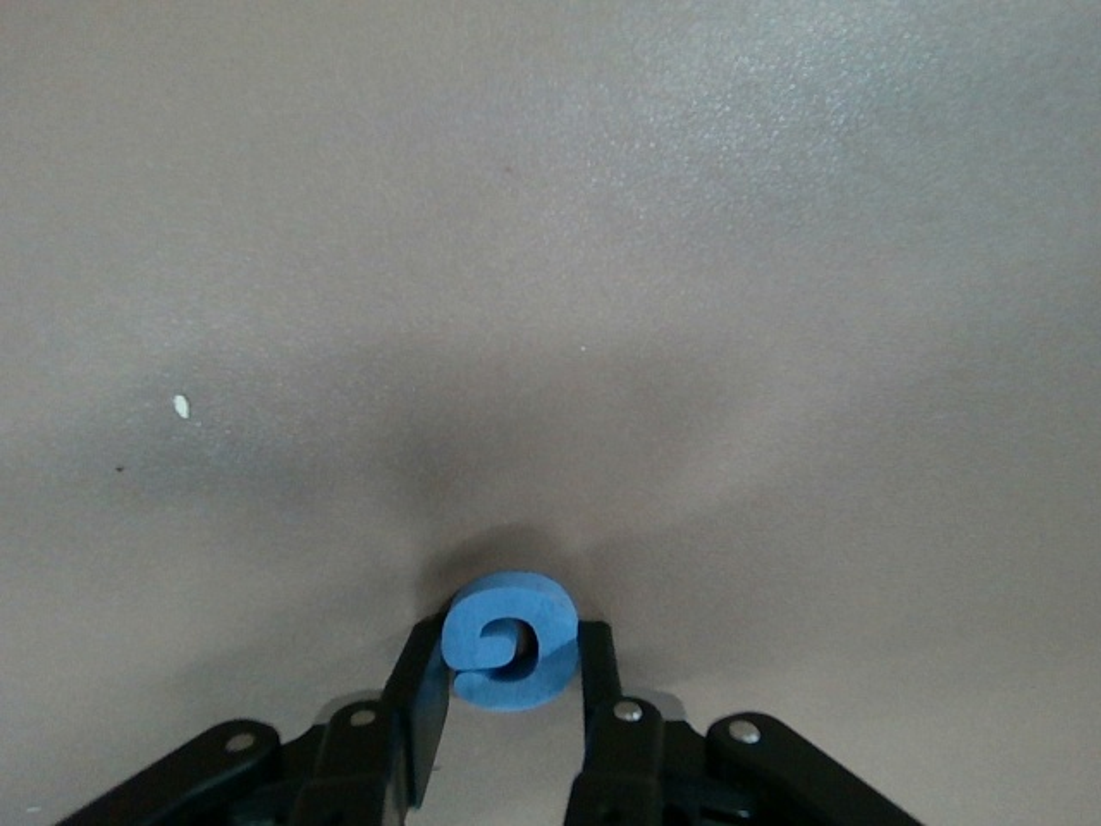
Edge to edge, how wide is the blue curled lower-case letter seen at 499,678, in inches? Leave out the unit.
1.2
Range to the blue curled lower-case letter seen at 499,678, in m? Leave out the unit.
0.149
